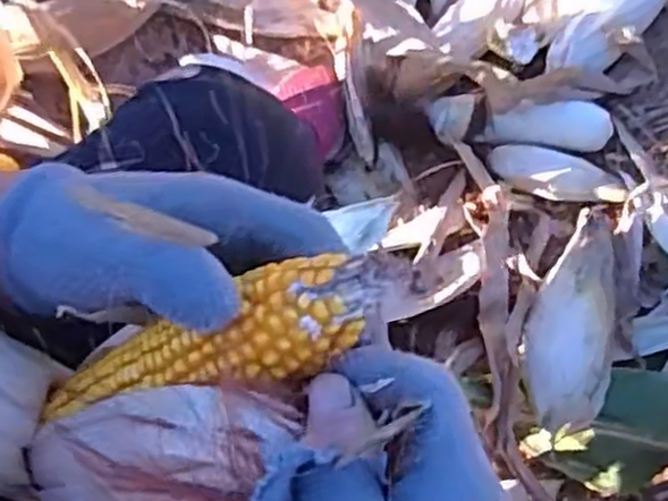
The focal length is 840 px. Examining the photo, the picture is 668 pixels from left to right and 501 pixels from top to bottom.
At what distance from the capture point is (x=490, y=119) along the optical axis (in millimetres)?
843

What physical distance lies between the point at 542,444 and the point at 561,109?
1.104ft

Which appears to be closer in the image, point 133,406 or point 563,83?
point 133,406

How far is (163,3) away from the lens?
35.02 inches

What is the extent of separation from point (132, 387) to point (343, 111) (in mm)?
607

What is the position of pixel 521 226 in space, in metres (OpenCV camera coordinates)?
(0.196, -0.025, 0.870)

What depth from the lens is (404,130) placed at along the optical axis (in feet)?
2.939

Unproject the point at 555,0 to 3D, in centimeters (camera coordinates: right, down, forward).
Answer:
(23.1, -25.9, 87.7)

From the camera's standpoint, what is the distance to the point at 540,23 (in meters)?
0.888

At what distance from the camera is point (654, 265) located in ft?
2.724

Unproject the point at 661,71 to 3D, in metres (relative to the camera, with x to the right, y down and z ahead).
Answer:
(0.352, -0.191, 0.888)

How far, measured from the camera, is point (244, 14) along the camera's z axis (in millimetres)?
911

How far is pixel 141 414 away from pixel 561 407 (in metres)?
0.517

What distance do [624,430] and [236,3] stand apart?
23.03 inches

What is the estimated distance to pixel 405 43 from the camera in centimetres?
84.1

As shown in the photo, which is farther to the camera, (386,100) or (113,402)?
(386,100)

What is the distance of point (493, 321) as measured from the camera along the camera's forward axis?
0.789 m

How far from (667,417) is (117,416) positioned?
603 mm

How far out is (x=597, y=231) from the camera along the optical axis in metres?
0.805

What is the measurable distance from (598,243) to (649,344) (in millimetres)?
118

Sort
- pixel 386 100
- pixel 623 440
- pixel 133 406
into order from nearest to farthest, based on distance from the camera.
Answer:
pixel 133 406 < pixel 623 440 < pixel 386 100

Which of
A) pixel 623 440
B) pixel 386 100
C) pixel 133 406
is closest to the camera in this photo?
pixel 133 406

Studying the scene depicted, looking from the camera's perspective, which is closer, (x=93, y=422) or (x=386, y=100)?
(x=93, y=422)
